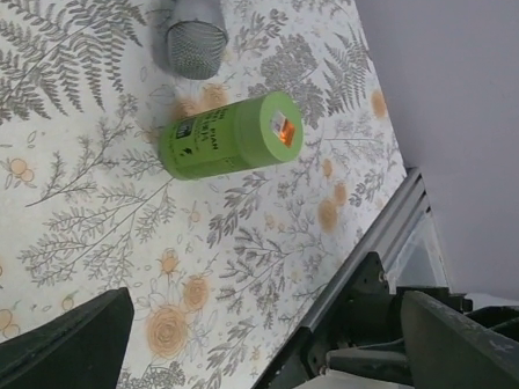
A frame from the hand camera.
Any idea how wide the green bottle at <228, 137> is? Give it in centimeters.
5 centimeters
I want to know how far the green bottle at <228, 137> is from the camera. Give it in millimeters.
349 millimeters
